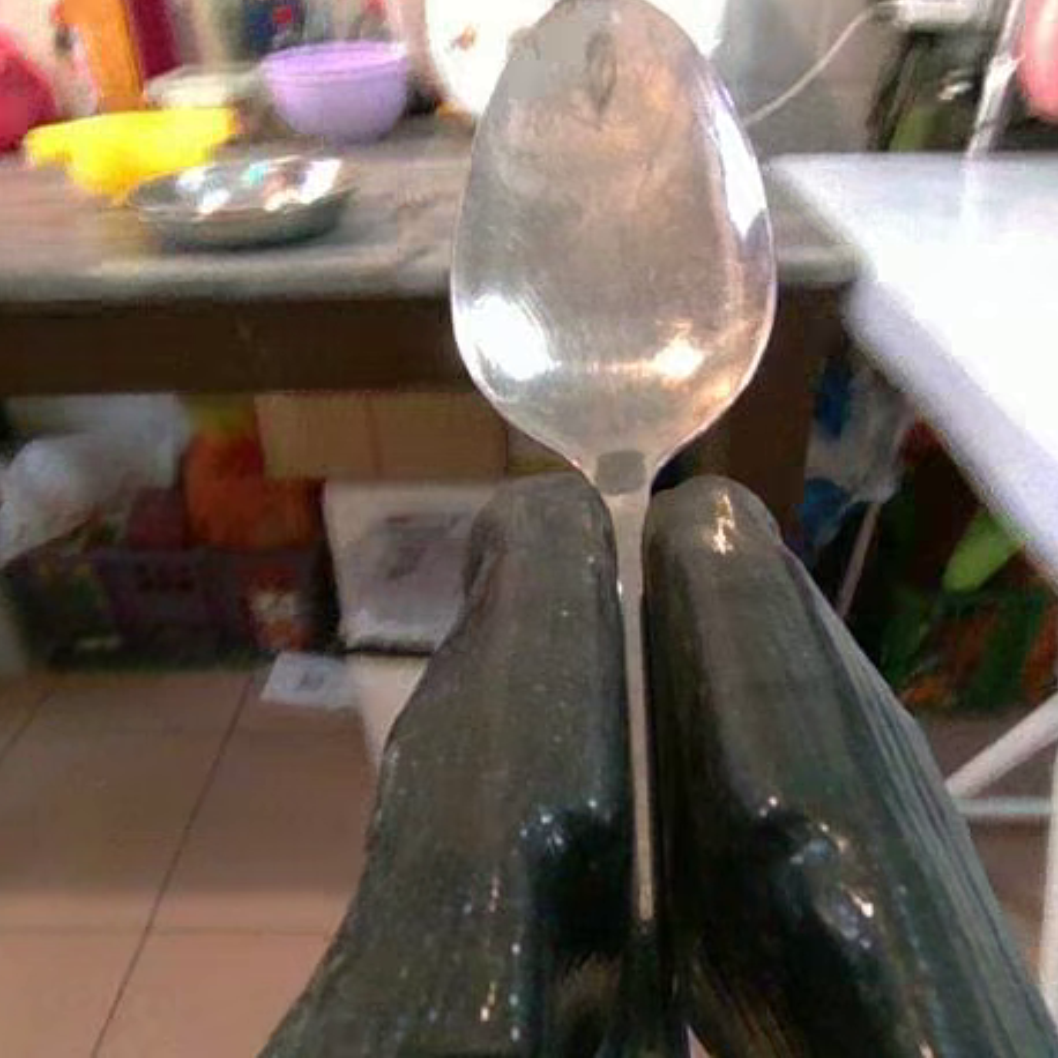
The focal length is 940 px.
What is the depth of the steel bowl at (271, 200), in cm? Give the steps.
True size: about 14.4 cm
Edge pixels: (138, 212), (352, 193)
Apparent size = sqrt((352 - 138)^2 + (212 - 193)^2) = 215 px
Distance = focal length * true size / apparent size = 940 * 14.4 / 215 = 63.0 cm
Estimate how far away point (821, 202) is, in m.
0.69
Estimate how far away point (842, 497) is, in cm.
92.1
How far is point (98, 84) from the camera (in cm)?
89.6
